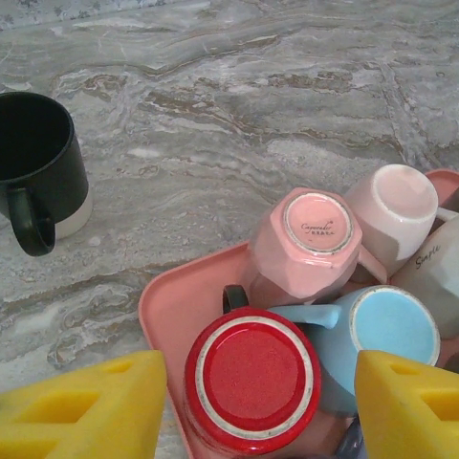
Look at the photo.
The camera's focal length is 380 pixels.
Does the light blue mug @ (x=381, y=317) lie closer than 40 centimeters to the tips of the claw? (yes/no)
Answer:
yes
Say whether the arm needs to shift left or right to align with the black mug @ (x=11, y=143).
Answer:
Easy: left.
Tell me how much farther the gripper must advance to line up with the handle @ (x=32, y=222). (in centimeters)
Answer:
Approx. 16.4 centimeters.
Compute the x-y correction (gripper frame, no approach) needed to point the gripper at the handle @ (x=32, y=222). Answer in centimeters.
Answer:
Go 15.7 centimeters to the left and 3.4 centimeters down.
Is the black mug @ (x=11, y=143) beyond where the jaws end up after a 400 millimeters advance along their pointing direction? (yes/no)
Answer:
no
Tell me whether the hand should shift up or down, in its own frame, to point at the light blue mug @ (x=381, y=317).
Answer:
Go down.
